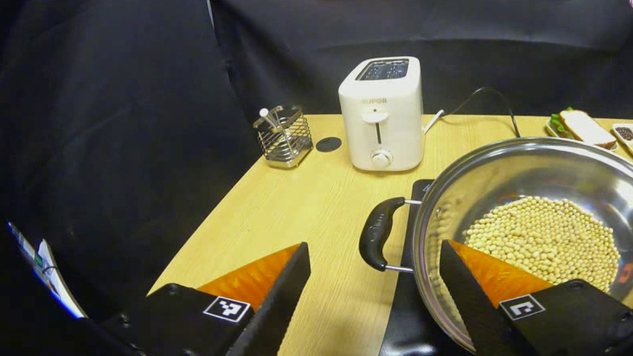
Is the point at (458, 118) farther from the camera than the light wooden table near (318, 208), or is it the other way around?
The point at (458, 118)
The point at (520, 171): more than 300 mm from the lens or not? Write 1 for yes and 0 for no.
0
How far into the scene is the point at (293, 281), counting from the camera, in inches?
Approximately 5.1 in
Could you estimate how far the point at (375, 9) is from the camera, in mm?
Approximately 480 mm
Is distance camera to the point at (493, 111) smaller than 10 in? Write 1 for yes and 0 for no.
0
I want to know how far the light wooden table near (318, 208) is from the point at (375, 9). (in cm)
Approximately 53.1 cm
